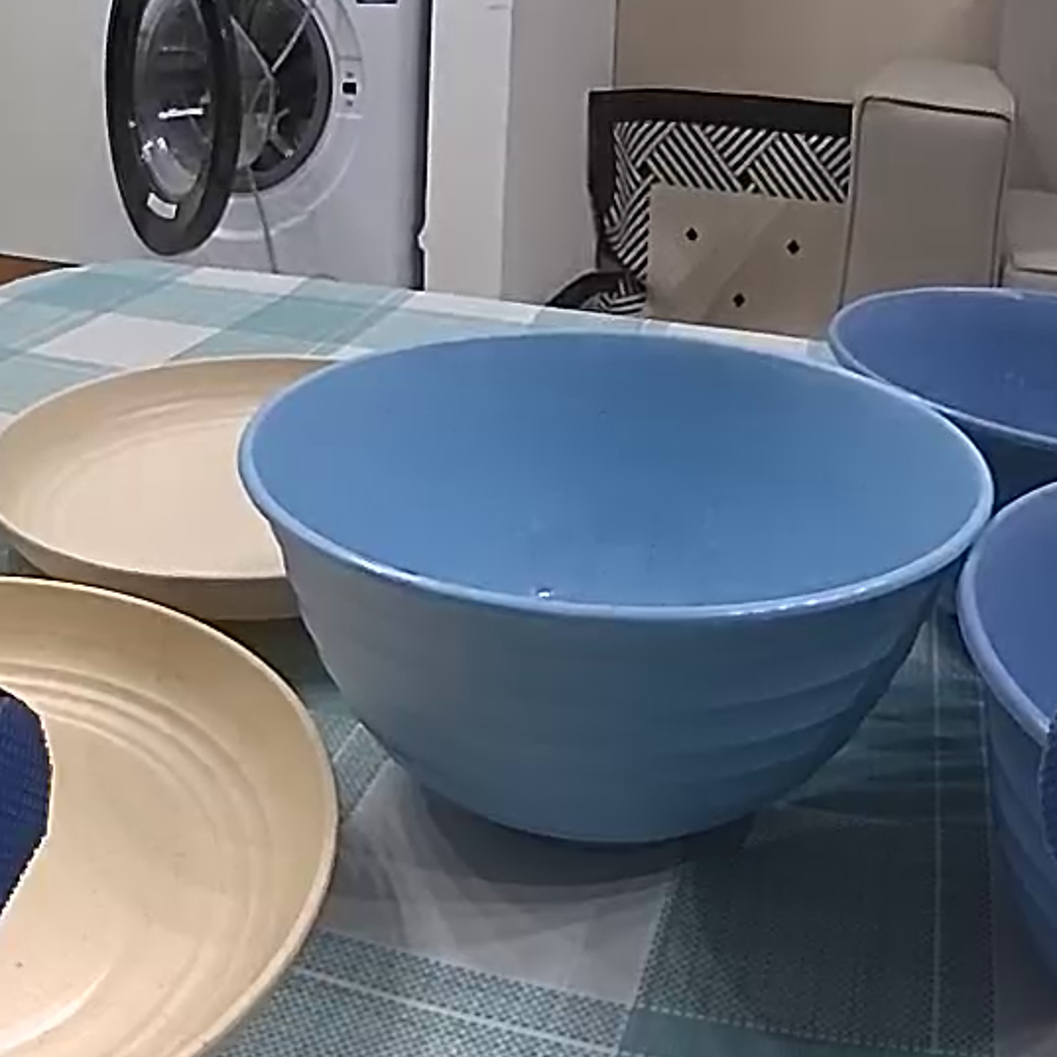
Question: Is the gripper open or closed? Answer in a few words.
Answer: Open, with its fingers apart

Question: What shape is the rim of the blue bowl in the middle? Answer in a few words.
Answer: Round

Question: Tell me how wide the bowls at <619, 558> is. Give it in cm. Digits only.
Answer: 12.3

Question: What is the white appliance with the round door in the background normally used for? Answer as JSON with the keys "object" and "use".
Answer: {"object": "washing machine", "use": "washing clothes"}

